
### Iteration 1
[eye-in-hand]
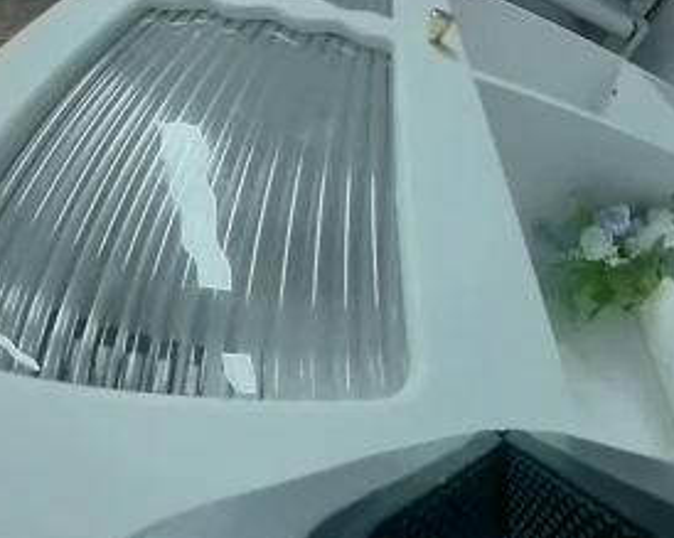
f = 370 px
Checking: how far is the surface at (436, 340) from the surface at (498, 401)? About 1.2 inches.
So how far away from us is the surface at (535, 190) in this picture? About 14.3 inches.
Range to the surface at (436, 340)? About 4.9 inches.
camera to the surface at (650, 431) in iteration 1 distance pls About 12.8 inches.
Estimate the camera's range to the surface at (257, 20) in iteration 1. About 9.9 inches.

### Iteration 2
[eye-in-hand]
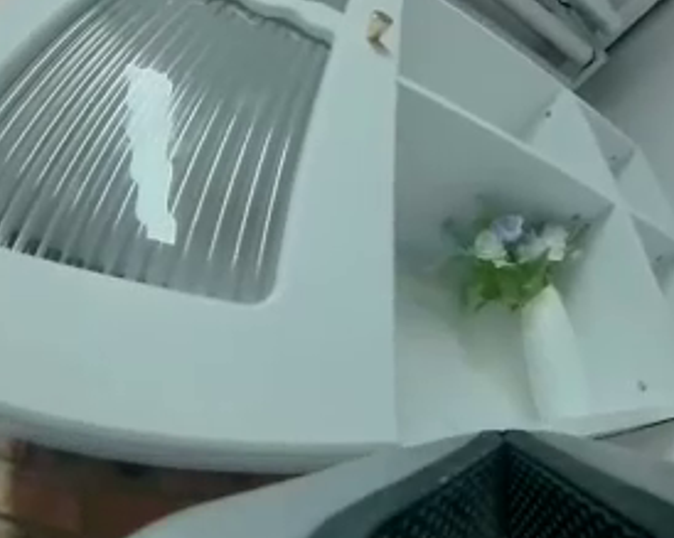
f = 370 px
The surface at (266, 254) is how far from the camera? About 7.6 inches.
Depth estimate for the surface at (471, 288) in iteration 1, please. About 5.2 inches.
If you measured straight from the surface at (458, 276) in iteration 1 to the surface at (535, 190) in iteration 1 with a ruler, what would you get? About 11.8 inches.
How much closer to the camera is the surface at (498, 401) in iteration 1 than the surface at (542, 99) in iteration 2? 19.9 inches.
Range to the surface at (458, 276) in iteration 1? About 5.3 inches.
